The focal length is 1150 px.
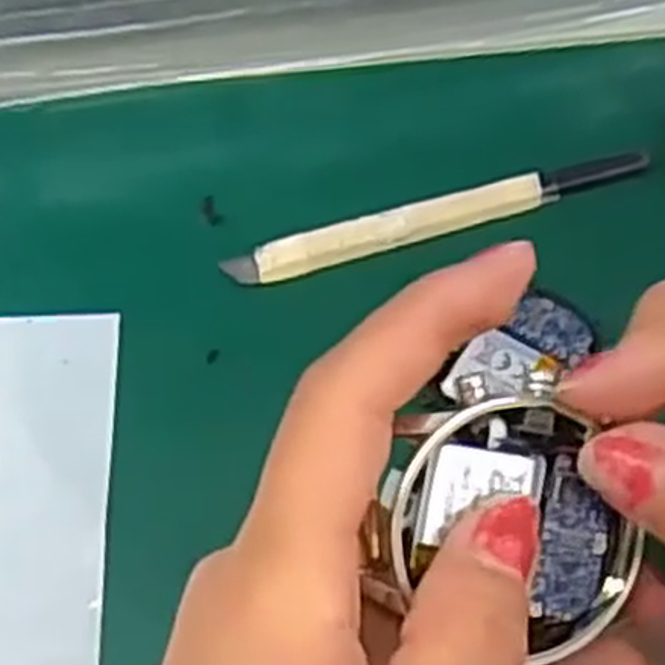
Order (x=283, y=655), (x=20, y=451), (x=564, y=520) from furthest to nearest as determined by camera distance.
1. (x=20, y=451)
2. (x=564, y=520)
3. (x=283, y=655)

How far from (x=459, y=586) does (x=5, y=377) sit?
0.156m

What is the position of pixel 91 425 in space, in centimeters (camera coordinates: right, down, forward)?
(-5.9, 2.3, 28.2)

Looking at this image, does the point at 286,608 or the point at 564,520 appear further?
the point at 564,520

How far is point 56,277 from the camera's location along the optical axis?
0.301 meters

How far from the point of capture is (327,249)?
0.972 feet

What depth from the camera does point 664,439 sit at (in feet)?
0.594

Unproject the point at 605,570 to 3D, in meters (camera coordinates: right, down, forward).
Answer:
(0.047, 0.041, 0.194)

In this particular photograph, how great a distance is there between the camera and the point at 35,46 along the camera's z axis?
1.120ft

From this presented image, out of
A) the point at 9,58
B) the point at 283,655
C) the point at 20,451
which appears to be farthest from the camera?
the point at 9,58

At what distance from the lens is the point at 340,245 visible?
11.71 inches

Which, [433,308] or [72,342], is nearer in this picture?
[433,308]

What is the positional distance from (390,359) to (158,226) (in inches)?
5.77

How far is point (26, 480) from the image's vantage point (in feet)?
0.907

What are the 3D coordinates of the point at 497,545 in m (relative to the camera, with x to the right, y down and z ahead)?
(0.026, 0.034, 0.180)

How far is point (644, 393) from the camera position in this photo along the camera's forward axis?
0.181 m

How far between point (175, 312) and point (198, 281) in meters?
0.010

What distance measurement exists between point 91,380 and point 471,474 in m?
0.131

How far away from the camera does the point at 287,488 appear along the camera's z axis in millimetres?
173

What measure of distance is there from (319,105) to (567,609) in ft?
0.691

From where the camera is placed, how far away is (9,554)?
0.268m

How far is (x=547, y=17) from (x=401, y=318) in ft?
0.653

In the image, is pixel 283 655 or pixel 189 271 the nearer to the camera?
pixel 283 655
